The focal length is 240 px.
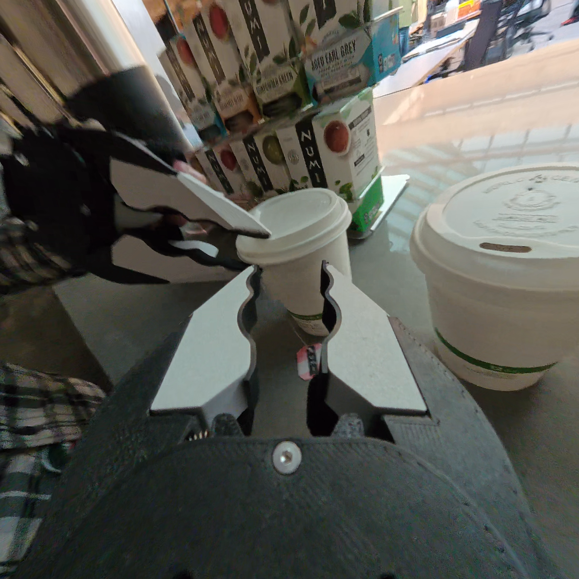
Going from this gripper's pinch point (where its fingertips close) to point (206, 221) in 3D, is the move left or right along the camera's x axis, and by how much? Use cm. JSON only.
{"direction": "left", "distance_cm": 5.3}

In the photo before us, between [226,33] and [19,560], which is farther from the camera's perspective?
[226,33]

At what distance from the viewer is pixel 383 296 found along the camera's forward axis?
0.246 meters

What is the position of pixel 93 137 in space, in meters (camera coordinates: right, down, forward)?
(-0.113, -0.088, 0.140)

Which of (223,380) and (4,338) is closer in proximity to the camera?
(223,380)

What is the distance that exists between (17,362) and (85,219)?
11.827 ft

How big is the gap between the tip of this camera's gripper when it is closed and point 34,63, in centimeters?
74.7

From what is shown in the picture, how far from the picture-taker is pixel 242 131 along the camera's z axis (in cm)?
36.4

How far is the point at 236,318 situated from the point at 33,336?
4.119 metres

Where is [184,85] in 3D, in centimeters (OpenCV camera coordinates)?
(-17.8, -34.6, 41.3)

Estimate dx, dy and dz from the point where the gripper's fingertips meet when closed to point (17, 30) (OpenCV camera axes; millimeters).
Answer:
(-502, -464, 296)

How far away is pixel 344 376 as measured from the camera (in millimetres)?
71

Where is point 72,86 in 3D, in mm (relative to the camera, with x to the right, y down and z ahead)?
(-450, -422, 504)

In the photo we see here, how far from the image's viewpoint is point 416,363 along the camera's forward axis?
0.075 meters

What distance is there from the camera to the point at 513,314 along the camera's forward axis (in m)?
0.101

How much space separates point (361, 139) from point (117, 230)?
0.246 m

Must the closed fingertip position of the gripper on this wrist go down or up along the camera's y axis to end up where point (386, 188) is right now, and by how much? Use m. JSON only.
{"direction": "up", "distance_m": 0.144}

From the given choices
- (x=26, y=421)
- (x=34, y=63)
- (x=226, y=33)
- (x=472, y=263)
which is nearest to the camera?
(x=472, y=263)

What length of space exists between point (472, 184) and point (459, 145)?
1.241ft

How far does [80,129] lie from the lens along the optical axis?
139mm

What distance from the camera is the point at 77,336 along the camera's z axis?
2.673m

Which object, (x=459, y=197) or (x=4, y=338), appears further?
(x=4, y=338)

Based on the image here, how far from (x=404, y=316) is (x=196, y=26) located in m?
0.463

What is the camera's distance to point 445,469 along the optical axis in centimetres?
5.1

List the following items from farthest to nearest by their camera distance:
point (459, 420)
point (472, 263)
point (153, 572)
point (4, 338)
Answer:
1. point (4, 338)
2. point (472, 263)
3. point (459, 420)
4. point (153, 572)

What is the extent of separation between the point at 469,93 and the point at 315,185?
1.839 feet

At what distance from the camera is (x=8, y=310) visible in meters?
3.634
